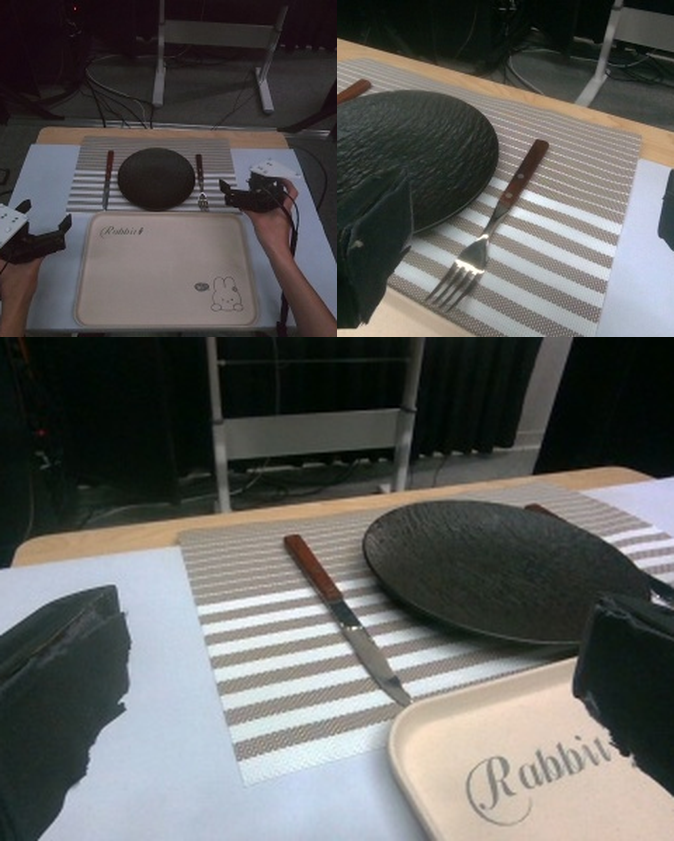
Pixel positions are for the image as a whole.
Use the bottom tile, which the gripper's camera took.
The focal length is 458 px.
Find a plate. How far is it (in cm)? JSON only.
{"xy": [493, 563], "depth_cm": 36.9}
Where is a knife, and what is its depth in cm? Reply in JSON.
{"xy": [346, 614], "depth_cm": 31.4}
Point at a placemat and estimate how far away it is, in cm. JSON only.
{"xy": [282, 661], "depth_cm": 28.1}
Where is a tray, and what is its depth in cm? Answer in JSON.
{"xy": [449, 755], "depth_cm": 22.5}
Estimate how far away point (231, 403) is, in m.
1.842
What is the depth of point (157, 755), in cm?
22.4
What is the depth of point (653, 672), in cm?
6.8
